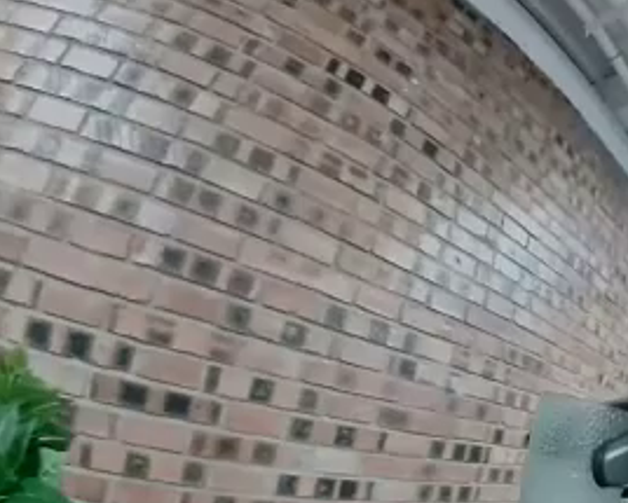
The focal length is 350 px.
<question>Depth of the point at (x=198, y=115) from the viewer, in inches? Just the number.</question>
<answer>28.8</answer>
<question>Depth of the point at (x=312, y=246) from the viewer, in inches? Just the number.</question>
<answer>29.6</answer>
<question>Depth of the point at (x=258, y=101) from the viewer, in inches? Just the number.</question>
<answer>30.6</answer>
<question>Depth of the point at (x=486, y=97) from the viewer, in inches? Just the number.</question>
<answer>40.4</answer>
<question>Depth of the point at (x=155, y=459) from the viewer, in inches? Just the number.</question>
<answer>22.6</answer>
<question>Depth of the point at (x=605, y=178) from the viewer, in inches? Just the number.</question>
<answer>48.9</answer>
